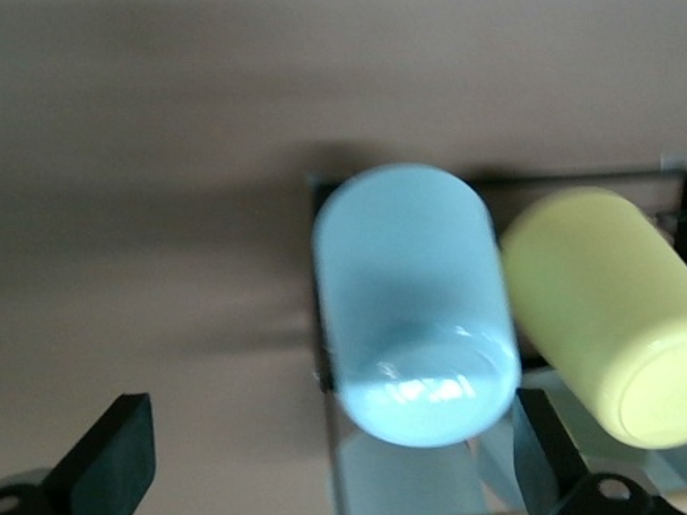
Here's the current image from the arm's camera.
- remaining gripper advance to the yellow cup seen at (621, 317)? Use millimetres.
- 50 mm.
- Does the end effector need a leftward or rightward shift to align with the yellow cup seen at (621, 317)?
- Right.
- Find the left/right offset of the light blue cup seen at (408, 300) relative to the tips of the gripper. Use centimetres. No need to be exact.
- Right by 2 cm.
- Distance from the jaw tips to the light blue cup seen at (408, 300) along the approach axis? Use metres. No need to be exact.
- 0.04 m.
